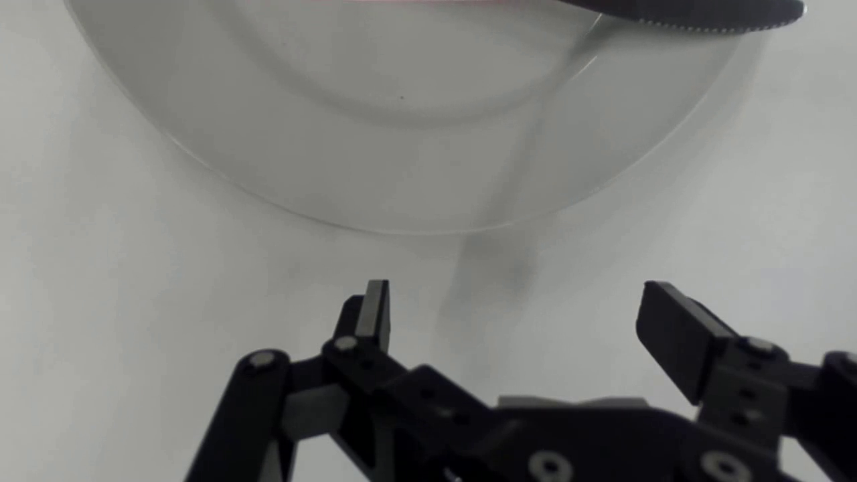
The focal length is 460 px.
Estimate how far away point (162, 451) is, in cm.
18.9
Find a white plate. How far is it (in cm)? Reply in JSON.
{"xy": [406, 116], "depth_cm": 18.2}
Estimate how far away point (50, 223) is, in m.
0.18
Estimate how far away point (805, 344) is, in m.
0.20
